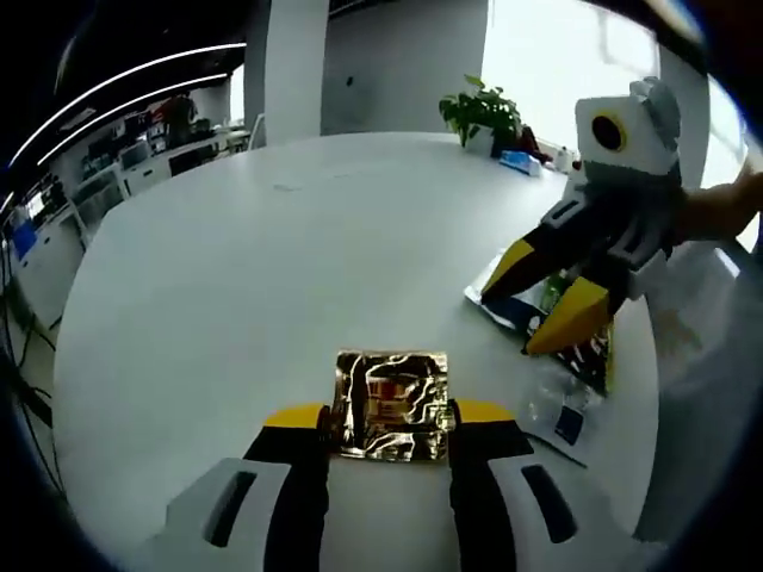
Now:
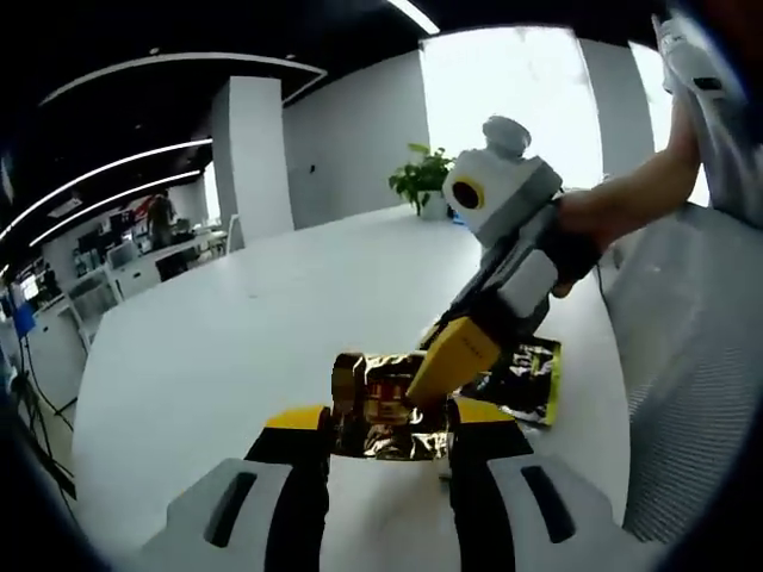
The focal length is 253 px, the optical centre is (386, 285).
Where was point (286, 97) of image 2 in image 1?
[334, 9]
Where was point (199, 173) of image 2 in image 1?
[226, 76]
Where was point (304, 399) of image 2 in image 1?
[353, 317]
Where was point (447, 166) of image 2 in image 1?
[503, 107]
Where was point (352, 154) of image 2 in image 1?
[395, 74]
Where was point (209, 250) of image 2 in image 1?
[227, 150]
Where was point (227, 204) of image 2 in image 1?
[253, 106]
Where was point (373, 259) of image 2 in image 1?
[420, 174]
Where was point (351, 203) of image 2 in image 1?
[384, 121]
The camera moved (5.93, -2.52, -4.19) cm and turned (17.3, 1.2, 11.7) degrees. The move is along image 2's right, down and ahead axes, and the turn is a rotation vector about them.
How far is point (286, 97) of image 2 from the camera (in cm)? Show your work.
Match in image 1: (334, 9)
Lens distortion: too large to triangulate
Depth by eye ≈ 282.6 cm
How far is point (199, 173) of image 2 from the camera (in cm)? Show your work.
Match in image 1: (226, 76)
Lens distortion: too large to triangulate
Depth by eye ≈ 455.8 cm
